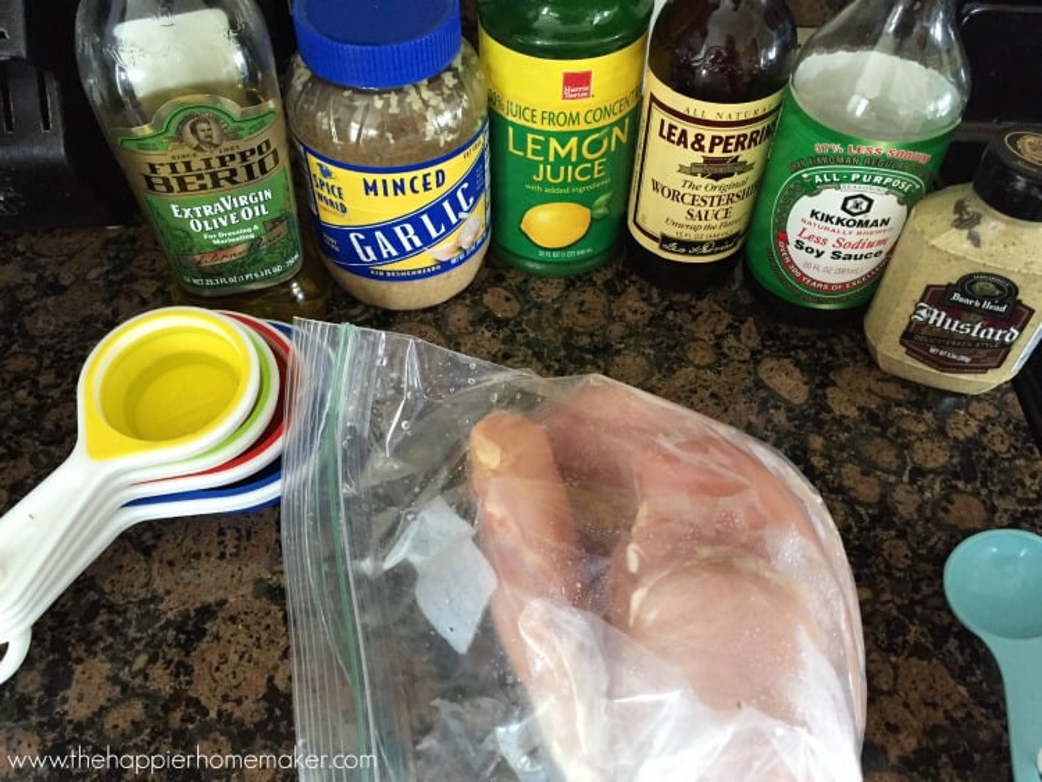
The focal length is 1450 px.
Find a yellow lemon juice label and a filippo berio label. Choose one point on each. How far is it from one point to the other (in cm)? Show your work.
Yellow lemon juice label: at (561, 154), depth ≈ 69.2 cm
Filippo berio label: at (217, 192), depth ≈ 65.9 cm
Offset in the image plane ≈ 15.9 cm
Depth offset = 69.2 - 65.9 = 3.3 cm
Distance = √(offset in the image plane² + depth offset²) = √(15.9² + 3.3²) = 16.2 cm
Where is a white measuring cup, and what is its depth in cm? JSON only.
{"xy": [231, 471], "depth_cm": 62.2}
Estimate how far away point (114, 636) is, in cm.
62.6
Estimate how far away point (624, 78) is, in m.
0.672
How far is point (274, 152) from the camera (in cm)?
66.3
